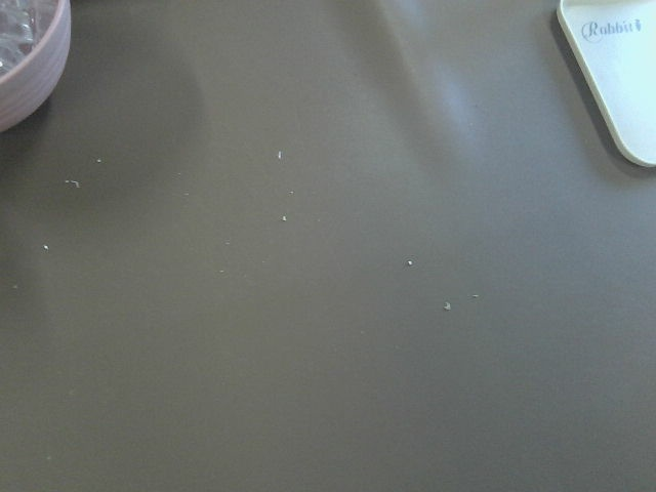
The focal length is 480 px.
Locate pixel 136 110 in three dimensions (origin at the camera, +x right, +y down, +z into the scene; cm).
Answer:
(-16.3, -11.8, 40.5)

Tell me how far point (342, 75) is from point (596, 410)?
37.1cm

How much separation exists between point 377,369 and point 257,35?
12.75 inches

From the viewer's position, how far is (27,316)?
1.116 feet

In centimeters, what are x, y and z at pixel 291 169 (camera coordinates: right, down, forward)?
(-3.2, -6.9, 41.4)

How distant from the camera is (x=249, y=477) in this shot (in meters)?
0.33

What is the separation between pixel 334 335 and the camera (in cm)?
37.7

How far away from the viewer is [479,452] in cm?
36.9

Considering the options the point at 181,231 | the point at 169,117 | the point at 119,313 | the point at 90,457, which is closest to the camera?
the point at 90,457

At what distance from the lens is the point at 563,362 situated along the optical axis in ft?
1.33

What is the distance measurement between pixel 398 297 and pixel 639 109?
353 mm

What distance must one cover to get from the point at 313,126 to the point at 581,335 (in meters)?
0.30

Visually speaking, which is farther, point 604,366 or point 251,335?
point 604,366

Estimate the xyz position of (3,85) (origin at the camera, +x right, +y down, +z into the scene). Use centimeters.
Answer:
(-20.3, -10.2, 29.7)

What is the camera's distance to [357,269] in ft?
1.30

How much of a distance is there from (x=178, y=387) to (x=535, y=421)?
0.28 meters

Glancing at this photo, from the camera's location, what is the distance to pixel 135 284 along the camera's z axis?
0.36 m

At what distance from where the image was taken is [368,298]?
1.282 feet

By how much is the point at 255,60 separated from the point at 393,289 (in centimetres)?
24.5

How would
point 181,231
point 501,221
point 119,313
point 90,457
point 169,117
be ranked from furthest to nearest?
point 501,221 → point 169,117 → point 181,231 → point 119,313 → point 90,457

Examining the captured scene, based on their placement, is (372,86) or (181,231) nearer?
(181,231)

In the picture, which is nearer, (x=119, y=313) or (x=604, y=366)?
(x=119, y=313)

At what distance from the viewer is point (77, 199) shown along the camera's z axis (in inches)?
14.66
